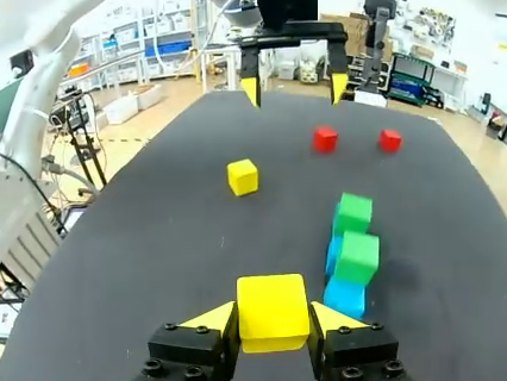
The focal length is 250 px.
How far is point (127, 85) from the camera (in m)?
3.48
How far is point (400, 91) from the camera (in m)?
3.41
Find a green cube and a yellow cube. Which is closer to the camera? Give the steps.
Green cube: pixel (355, 264), depth ≈ 18.2 cm
Yellow cube: pixel (242, 172), depth ≈ 30.3 cm
Comparison: 18.2 < 30.3
Answer: green cube
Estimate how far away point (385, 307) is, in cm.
21.2
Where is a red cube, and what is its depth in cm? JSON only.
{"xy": [326, 138], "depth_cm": 39.1}
